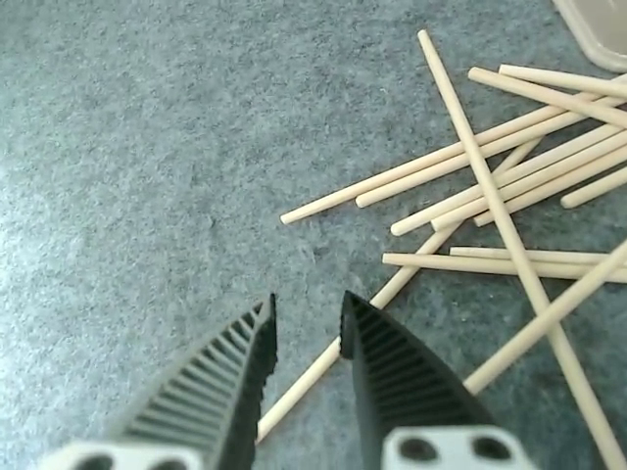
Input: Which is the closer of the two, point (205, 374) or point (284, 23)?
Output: It looks like point (205, 374) is nearer.
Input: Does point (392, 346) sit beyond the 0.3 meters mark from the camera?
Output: No.
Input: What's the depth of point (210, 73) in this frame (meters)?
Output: That's 0.269 meters.
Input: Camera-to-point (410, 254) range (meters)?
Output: About 0.184 meters.
